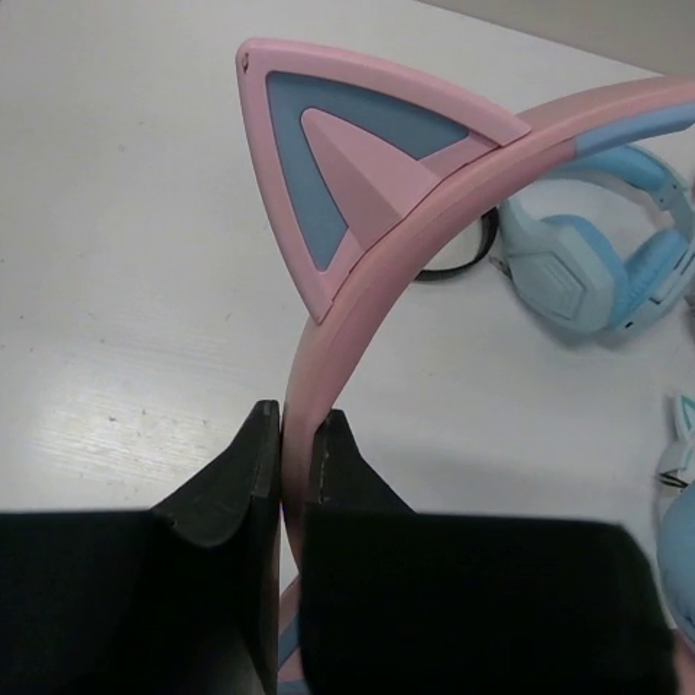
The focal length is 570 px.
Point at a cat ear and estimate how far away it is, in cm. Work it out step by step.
Location: (356, 136)
Endpoints: (253, 39), (411, 211)
Size in pixels = √((411 - 253)² + (211 - 39)²) = 234 px
True size ≈ 4.0 cm
Distance = focal length · true size / size in pixels = 570 · 4.0 / 234 = 9.7 cm
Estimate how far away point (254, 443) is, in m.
0.109
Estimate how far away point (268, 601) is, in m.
0.084
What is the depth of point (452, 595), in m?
0.032
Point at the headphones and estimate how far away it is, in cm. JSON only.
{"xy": [568, 274], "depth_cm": 48.6}
